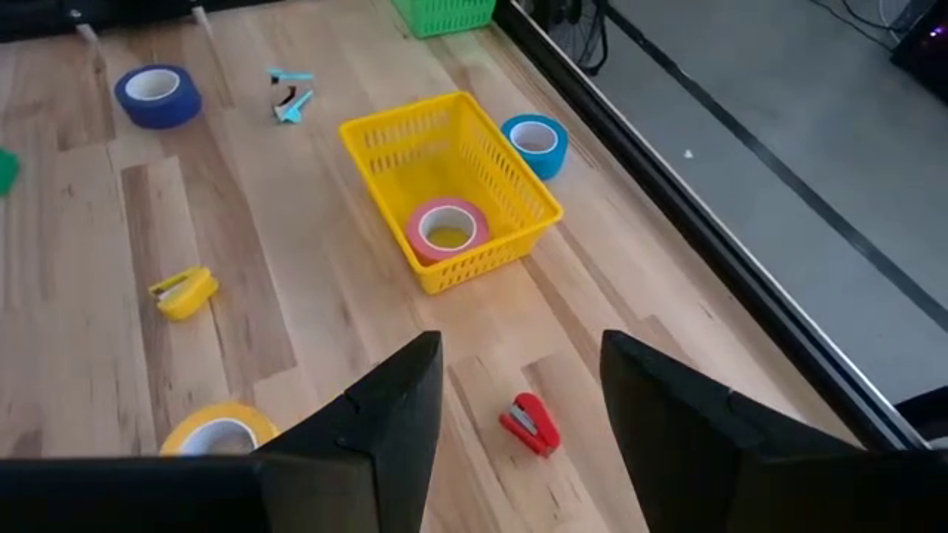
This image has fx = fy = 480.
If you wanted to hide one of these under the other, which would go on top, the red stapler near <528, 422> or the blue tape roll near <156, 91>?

the blue tape roll

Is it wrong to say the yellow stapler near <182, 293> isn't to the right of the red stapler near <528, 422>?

no

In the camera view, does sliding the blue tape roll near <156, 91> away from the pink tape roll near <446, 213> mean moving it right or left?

left

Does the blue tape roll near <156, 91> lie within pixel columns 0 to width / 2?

yes

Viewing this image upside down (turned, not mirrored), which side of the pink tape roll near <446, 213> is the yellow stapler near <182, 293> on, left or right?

right

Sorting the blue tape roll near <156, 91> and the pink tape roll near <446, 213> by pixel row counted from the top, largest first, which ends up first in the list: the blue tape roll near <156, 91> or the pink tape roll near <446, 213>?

the pink tape roll

